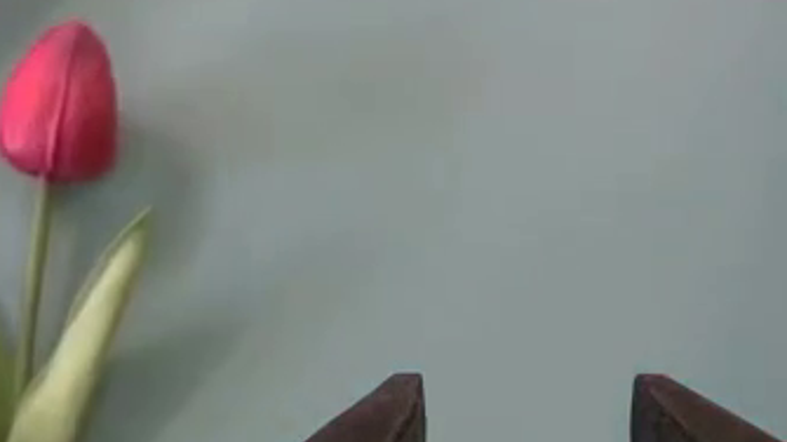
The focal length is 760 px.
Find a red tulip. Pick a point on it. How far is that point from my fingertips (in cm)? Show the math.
Where the fingertips would meet: at (538, 414), depth ~ 11.0 cm
Red tulip: at (55, 99), depth ~ 21.1 cm
Ahead = object depth - fingertip depth = 21.1 - 11.0 = 10.1 cm
Right of the fingertips ~ -12.5 cm
Down from the fingertips ~ -7.0 cm
Total distance = sqrt(ahead**2 + right**2 + down**2) = sqrt(10.1**2 + (-12.5)**2 + (-7.0)**2) = 17.5 cm
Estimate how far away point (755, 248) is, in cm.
28.4
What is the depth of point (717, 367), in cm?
26.6
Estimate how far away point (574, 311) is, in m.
0.260
